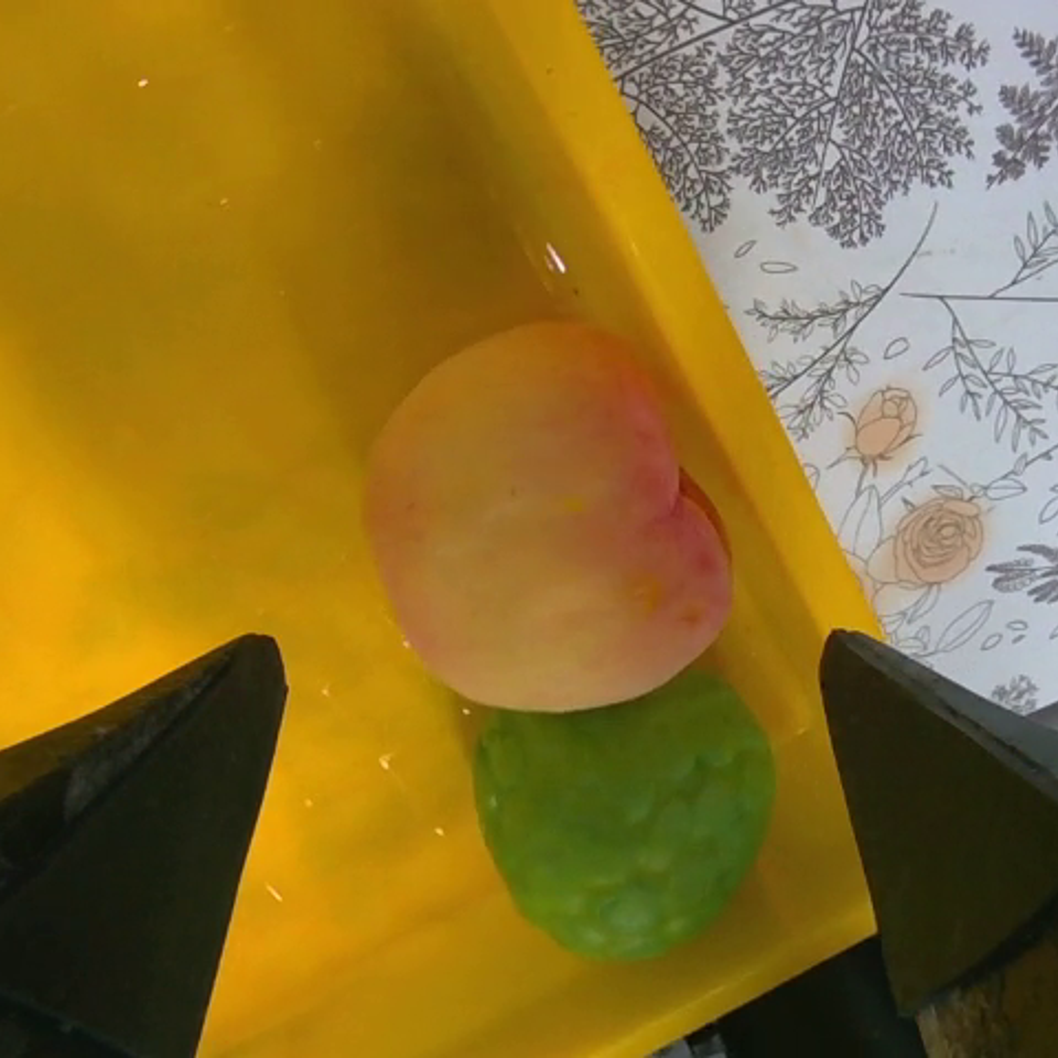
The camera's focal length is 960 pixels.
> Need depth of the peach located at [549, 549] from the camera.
around 6.6 in
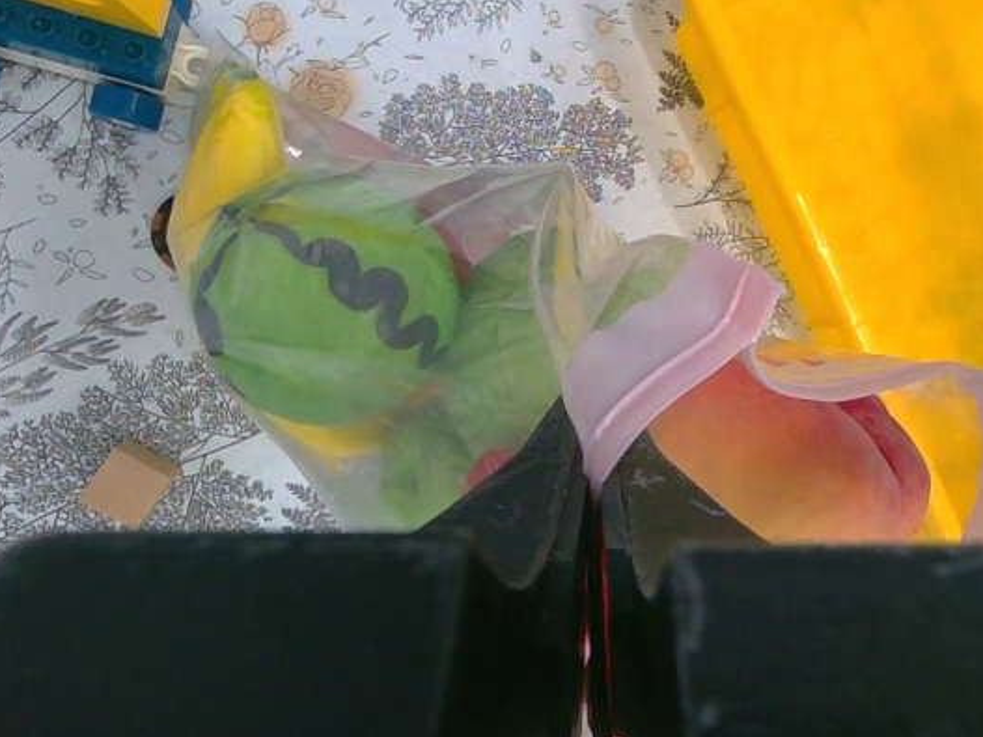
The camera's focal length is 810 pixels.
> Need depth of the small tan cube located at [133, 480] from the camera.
around 12.9 in
